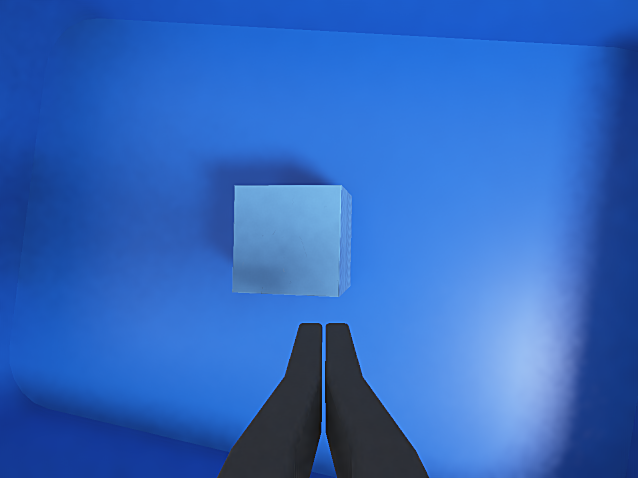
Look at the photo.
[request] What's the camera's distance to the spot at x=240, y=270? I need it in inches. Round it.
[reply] Around 6 inches.
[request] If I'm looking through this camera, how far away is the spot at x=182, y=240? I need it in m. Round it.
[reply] Around 0.21 metres.
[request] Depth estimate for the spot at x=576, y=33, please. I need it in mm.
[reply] Around 171 millimetres.
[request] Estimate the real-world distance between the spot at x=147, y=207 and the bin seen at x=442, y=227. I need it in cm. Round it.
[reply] Around 14 centimetres.
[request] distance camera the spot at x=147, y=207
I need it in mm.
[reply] Around 214 millimetres.
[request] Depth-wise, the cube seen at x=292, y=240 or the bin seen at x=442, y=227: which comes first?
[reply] The cube.
